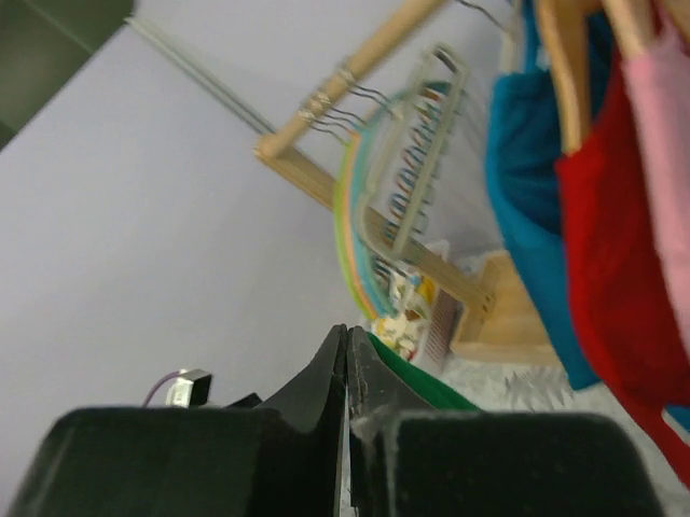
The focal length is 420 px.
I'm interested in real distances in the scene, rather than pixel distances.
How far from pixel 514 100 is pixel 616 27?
73 mm

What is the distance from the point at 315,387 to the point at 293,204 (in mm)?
1015

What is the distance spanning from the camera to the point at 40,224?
0.786 m

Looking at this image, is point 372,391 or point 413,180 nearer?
point 372,391

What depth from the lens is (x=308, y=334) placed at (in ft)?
3.458

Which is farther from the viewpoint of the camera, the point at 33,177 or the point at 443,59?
the point at 33,177

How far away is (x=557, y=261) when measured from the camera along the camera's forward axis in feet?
1.055

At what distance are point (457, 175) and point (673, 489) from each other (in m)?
0.645

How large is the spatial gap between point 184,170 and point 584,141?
0.841m

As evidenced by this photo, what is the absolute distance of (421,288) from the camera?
2.912 feet

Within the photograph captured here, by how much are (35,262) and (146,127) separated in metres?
0.350

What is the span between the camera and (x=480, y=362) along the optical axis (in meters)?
0.821

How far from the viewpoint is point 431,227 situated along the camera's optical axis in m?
1.133

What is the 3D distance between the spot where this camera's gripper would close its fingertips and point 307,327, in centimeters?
92.1

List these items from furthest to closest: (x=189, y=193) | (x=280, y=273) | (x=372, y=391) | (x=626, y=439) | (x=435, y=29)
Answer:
(x=280, y=273), (x=189, y=193), (x=435, y=29), (x=372, y=391), (x=626, y=439)

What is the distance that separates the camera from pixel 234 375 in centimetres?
94.4

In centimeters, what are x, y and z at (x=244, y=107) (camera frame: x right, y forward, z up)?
(-25.1, 101.0, 37.6)

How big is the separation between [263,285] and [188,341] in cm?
21.0

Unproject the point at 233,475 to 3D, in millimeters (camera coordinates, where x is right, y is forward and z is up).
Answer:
(-8, 31, -16)

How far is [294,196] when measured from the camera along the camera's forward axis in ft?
3.528

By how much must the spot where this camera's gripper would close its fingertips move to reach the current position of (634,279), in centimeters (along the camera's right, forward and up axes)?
(18.7, 12.3, 0.8)

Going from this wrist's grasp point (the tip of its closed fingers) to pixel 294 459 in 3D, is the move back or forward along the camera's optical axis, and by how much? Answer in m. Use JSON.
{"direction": "back", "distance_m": 0.105}

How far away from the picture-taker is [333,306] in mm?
1100

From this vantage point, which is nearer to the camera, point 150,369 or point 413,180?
point 413,180

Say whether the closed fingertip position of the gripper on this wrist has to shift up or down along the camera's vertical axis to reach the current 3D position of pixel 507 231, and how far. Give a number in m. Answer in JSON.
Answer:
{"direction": "up", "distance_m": 0.044}

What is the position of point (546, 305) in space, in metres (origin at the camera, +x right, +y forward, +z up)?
(0.167, 0.356, -0.036)

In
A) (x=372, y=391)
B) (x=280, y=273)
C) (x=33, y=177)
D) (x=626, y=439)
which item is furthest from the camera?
(x=280, y=273)
